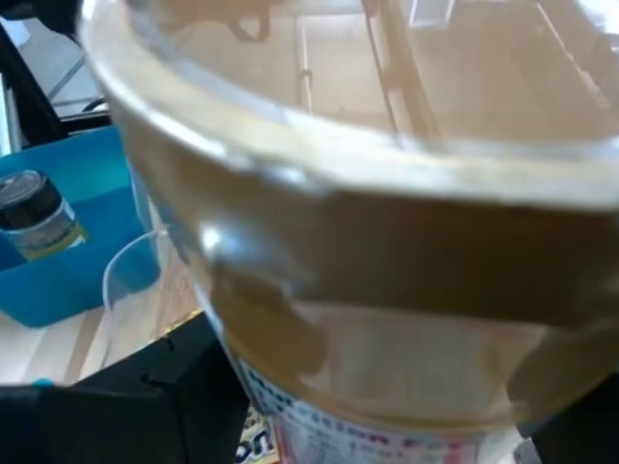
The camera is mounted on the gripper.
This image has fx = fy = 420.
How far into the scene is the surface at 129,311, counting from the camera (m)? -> 0.348 metres
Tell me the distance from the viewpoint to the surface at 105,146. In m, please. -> 0.451 metres
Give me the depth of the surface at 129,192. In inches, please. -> 18.4 inches
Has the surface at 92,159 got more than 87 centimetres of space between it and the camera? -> no
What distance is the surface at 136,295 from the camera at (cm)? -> 35.9 centimetres
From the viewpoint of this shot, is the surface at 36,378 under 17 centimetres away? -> no
